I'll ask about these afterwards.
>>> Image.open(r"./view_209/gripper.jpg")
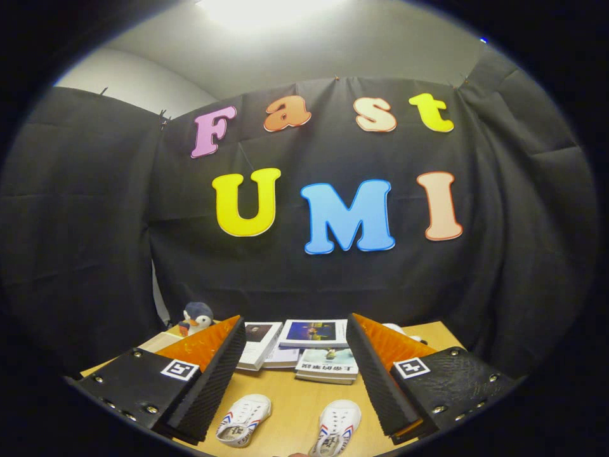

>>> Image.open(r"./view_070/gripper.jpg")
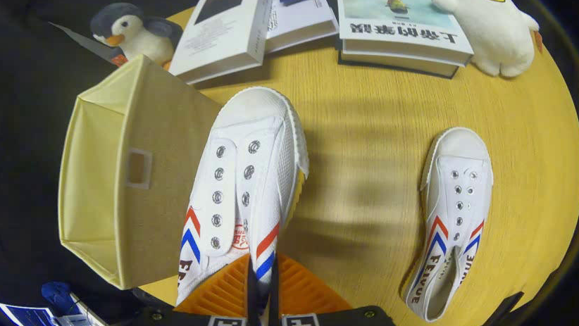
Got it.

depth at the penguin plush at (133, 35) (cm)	28.4
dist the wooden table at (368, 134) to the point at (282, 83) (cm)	15.4
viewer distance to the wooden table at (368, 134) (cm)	27.9
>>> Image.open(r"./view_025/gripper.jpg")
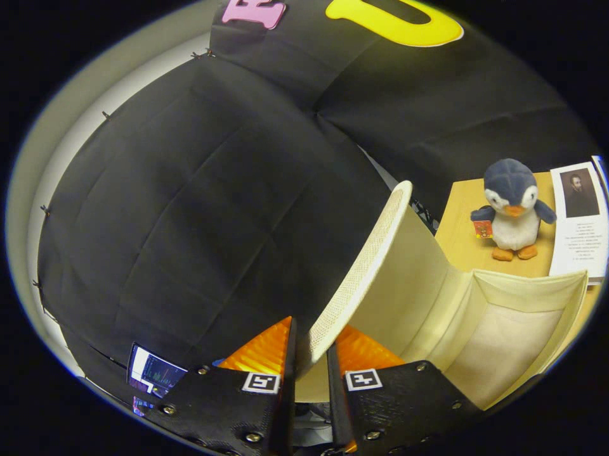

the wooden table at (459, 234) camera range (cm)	46.1
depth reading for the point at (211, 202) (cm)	70.1
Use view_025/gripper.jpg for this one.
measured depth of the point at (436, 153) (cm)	60.6
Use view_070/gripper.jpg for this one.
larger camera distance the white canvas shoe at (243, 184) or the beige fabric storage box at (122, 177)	beige fabric storage box
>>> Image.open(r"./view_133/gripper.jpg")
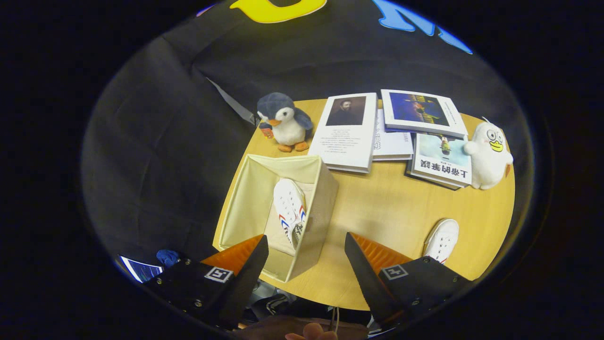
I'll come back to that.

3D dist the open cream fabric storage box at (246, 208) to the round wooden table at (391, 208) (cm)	36.9
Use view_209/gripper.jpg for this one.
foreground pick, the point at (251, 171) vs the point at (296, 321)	point at (296, 321)
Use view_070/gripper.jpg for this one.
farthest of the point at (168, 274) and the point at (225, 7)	point at (225, 7)
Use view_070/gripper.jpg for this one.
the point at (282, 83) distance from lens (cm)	32.9
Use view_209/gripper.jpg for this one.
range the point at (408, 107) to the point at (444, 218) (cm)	63.6
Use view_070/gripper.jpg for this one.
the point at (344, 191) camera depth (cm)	27.5
